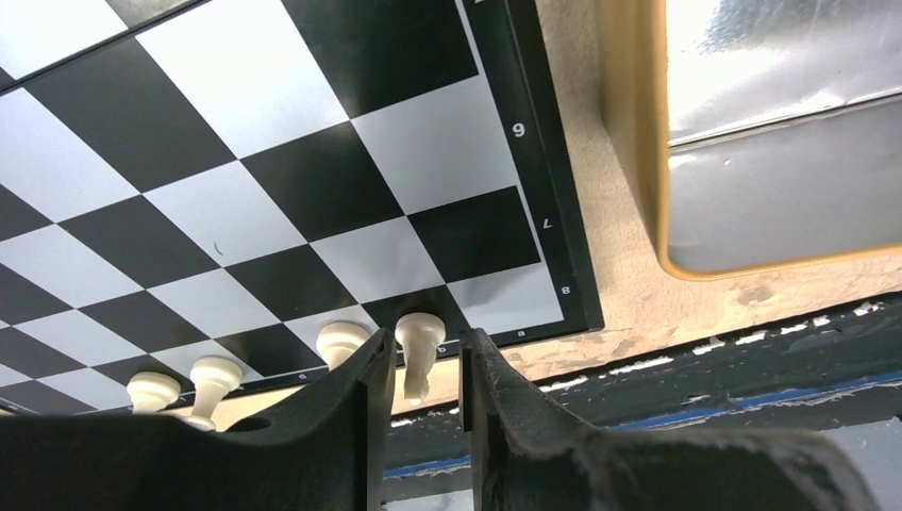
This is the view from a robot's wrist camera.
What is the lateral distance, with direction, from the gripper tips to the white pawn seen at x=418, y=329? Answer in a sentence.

Laterally, the white pawn seen at x=418, y=329 lies away from the gripper tips by 0.006 m to the left.

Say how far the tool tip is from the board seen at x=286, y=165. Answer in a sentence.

The gap between the jaw tips and the board is about 0.069 m.

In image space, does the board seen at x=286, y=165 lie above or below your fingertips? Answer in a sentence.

The board seen at x=286, y=165 appears above the fingertips in the image.

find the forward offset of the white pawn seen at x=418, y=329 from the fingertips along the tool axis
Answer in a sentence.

Along the gripper's pointing direction, the white pawn seen at x=418, y=329 lies ahead of the fingertips by 0.007 m.

